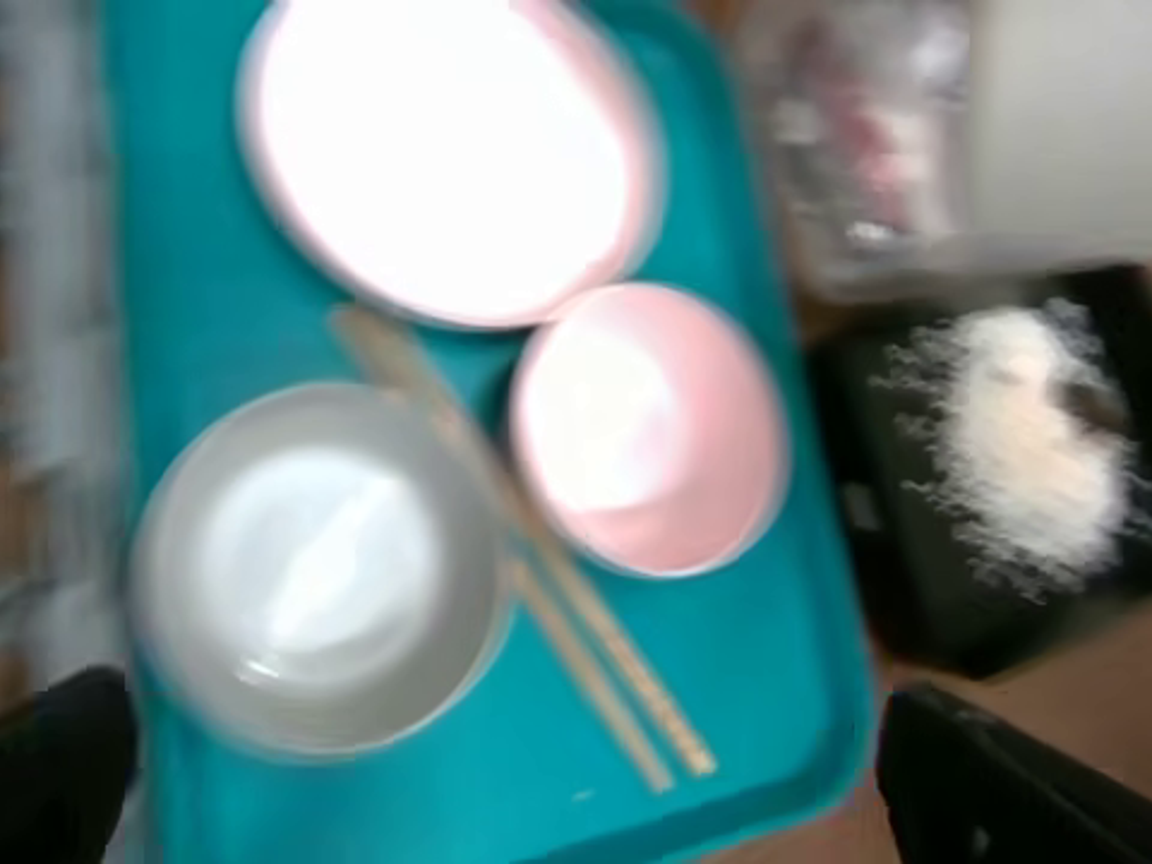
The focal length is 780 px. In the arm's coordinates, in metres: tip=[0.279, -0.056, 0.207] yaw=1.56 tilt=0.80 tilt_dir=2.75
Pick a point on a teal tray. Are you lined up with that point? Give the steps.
Teal tray: at (512, 788)
Going straight down, the gripper lands at: (302, 672)
Gap right in the picture ≈ 0.085 m
Gap up in the picture ≈ -0.044 m
Picture right, in the arm's axes = (cos(yaw), sin(yaw)) = (cos(1.56), sin(1.56)) = (0.011, 1.000)
Picture up, in the arm's axes = (-sin(yaw), cos(yaw)) = (-1.000, 0.011)
Move = gap right × picture right + gap up × picture up = 0.085 × (0.011, 1.000) + (-0.044) × (-1.000, 0.011) = (0.045, 0.085) m
Target = tip + move = (0.279, -0.056) + (0.045, 0.085) = (0.324, 0.029) m
Distance to move = √(0.045² + 0.085²) = 0.096 m
Lined up (within 0.02 m)? 0.096 ≥ 0.02, so no
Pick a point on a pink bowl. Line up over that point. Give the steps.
Pink bowl: at (644, 404)
Going straight down, the gripper lands at: (302, 672)
Gap right in the picture ≈ 0.135 m
Gap up in the picture ≈ 0.112 m
Picture right, in the arm's axes = (cos(yaw), sin(yaw)) = (cos(1.56), sin(1.56)) = (0.011, 1.000)
Picture up, in the arm's axes = (-sin(yaw), cos(yaw)) = (-1.000, 0.011)
Move = gap right × picture right + gap up × picture up = 0.135 × (0.011, 1.000) + 0.112 × (-1.000, 0.011) = (-0.111, 0.136) m
Target = tip + move = (0.279, -0.056) + (-0.111, 0.136) = (0.168, 0.080) m
Distance to move = √((-0.111)² + 0.136²) = 0.176 m
Already lined up (within 0.02 m)? 0.176 ≥ 0.02, so no
